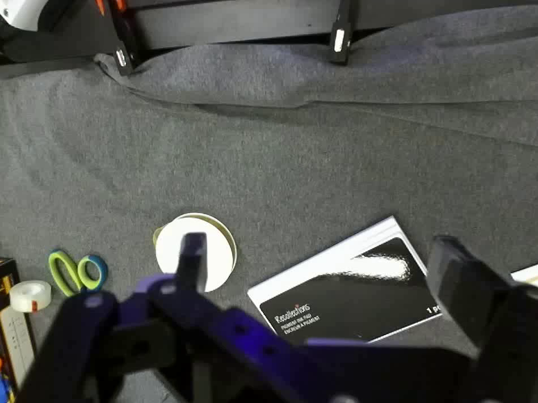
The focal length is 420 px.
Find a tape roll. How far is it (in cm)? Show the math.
Location: (31, 291)
Opposite edges: (30, 280), (30, 312)
Size in the image = 312 − 280 = 32 px
Actual size ≈ 4.4 cm
Depth = focal length × actual size / size in the image = 420 × 4.4 / 32 = 57.8 cm
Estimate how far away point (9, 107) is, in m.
0.540
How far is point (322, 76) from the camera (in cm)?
42.3
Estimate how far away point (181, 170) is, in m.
0.503
